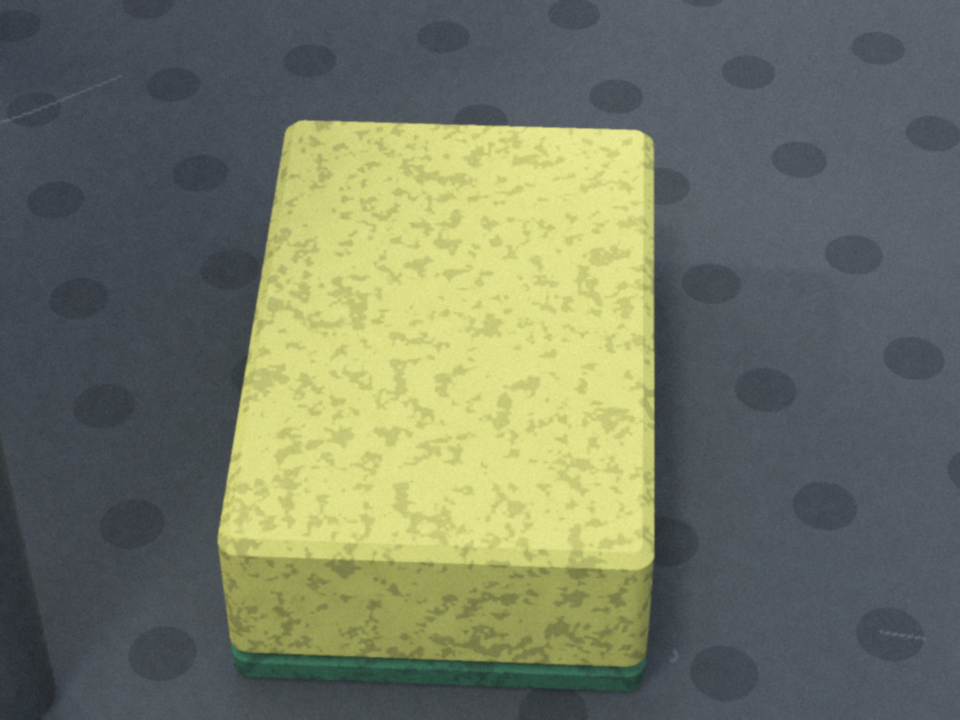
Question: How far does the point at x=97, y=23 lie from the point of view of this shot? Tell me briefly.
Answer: Depth: 21.4 inches.

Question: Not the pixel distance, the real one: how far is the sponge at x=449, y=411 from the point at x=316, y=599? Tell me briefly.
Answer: Somewhere around 1.6 inches.

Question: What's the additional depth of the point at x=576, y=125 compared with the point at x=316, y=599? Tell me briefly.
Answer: 4.8 inches behind.

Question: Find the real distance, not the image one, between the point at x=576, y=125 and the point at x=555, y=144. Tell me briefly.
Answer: Roughly 2.4 inches.

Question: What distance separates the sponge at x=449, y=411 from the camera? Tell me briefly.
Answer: Roughly 16.0 inches.

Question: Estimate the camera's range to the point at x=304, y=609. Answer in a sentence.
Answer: It's about 15.6 inches away.

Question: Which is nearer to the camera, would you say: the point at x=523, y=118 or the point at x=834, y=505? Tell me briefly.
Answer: Closer: the point at x=834, y=505

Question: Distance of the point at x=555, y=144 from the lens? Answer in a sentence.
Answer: It's 18.0 inches away.

